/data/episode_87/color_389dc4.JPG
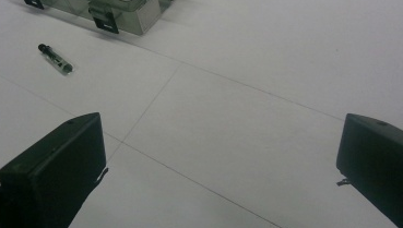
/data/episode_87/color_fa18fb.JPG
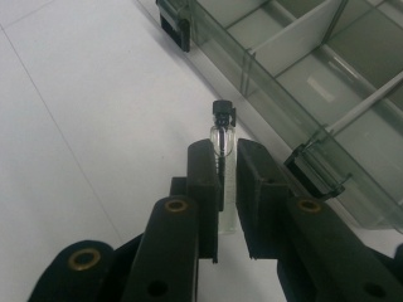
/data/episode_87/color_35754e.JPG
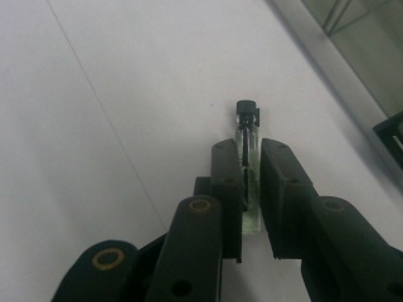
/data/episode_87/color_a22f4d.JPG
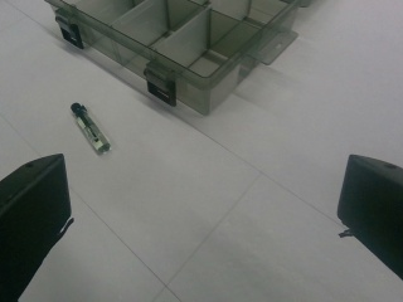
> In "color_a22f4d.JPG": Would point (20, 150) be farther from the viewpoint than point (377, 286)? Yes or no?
Yes
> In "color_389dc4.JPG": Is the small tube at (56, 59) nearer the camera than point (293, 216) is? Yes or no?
No
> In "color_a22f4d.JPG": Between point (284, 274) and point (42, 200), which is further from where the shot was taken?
Point (284, 274) is more distant.
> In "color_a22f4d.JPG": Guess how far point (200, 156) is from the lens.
That's 19.3 cm.
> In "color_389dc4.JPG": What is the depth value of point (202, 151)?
The camera is 17.8 cm from point (202, 151).
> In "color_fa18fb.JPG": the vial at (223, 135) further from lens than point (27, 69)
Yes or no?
No
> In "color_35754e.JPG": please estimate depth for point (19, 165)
It's about 12.5 cm away.
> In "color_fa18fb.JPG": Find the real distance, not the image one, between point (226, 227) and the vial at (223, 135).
They're about 3.1 cm apart.
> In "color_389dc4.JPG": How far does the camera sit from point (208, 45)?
I'd say 23.3 cm.
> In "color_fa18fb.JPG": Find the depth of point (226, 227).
Somewhere near 9.0 cm.
